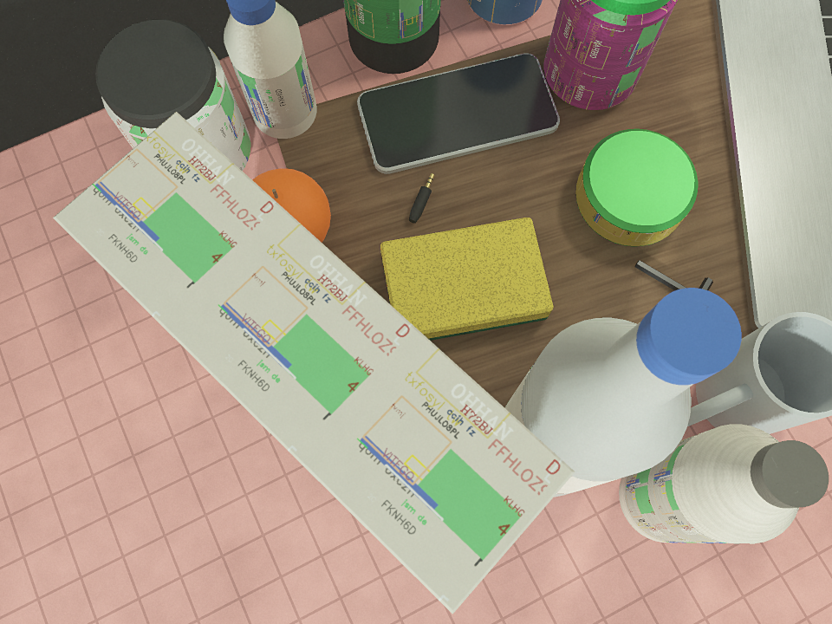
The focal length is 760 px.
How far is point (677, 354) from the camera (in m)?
0.250
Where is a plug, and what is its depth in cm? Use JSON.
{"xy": [420, 201], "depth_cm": 58.4}
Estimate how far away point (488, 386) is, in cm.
55.2
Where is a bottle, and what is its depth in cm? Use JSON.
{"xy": [625, 385], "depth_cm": 29.3}
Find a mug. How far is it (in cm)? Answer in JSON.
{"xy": [783, 370], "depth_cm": 54.1}
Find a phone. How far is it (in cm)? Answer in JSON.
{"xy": [457, 113], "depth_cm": 60.7}
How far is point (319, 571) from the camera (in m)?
0.517
